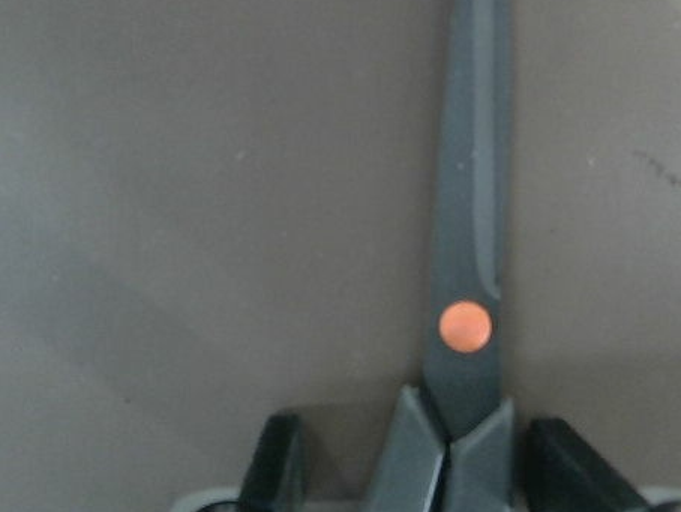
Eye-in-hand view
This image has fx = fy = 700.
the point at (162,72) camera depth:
13.9cm
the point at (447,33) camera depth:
13.2cm
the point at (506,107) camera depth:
13.1cm
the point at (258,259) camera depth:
14.2cm
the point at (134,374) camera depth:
14.9cm
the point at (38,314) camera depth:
14.9cm
